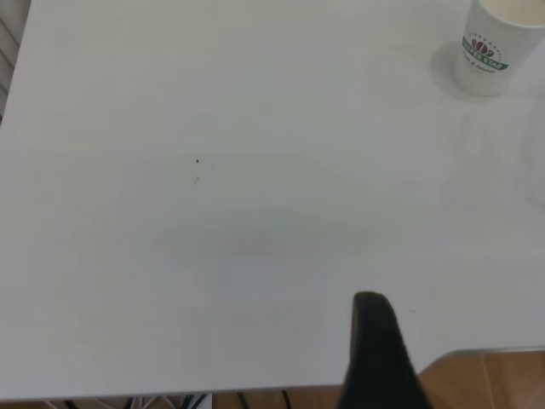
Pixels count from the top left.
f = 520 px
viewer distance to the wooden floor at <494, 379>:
139.7 cm
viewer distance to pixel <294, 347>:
47.1 cm
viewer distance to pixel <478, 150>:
56.0 cm
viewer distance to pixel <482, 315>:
48.2 cm
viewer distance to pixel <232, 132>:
57.1 cm
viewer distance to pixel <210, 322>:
48.1 cm
